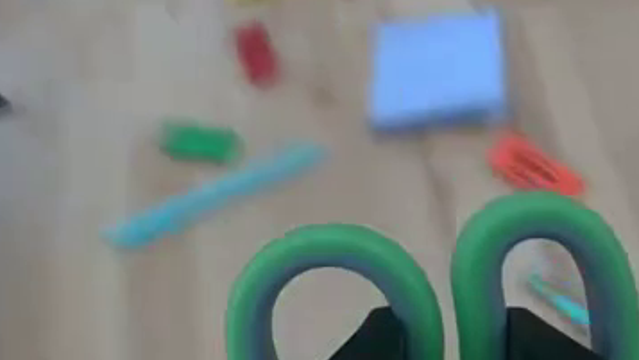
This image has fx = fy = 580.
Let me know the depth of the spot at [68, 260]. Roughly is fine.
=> ~0.37 m
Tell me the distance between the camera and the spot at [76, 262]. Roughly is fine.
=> ~0.37 m
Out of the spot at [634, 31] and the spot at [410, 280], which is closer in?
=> The spot at [410, 280]
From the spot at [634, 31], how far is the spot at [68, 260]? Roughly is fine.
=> ~0.36 m
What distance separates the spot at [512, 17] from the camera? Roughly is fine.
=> ~0.34 m
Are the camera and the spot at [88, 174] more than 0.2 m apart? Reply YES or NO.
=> YES
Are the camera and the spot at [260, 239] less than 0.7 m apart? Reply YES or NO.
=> YES
